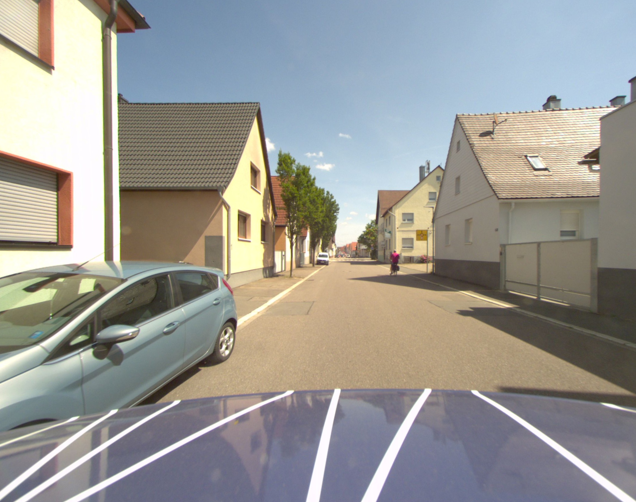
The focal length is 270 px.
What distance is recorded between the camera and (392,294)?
35.9ft

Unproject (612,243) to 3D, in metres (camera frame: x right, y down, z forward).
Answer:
(6.85, -0.18, 5.69)

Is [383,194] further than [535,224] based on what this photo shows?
Yes

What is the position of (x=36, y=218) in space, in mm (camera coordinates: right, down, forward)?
(-4347, -501, 4523)

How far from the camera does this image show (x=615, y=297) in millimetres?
5580

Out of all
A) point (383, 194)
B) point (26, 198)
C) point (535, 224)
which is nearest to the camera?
point (26, 198)

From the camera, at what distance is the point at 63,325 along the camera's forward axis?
3.19 metres

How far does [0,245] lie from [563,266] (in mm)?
11936

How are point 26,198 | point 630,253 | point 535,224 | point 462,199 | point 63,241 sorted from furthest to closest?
point 462,199 > point 535,224 > point 630,253 > point 63,241 > point 26,198

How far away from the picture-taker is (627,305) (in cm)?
532

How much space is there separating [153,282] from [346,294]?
869cm

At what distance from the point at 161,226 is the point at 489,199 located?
13549 mm

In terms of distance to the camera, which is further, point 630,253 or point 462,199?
point 462,199

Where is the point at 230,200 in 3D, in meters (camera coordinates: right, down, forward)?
(-3.56, -2.09, 11.46)

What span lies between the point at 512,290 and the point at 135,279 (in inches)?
453

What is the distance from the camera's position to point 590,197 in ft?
31.7

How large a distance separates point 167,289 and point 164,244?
877 cm

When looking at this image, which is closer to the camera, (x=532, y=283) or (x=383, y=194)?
(x=532, y=283)

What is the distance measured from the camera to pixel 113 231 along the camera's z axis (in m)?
5.59

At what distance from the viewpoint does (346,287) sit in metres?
13.3

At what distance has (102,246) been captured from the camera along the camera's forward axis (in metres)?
5.25

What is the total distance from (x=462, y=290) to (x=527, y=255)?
335cm

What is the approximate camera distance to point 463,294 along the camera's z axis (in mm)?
10947
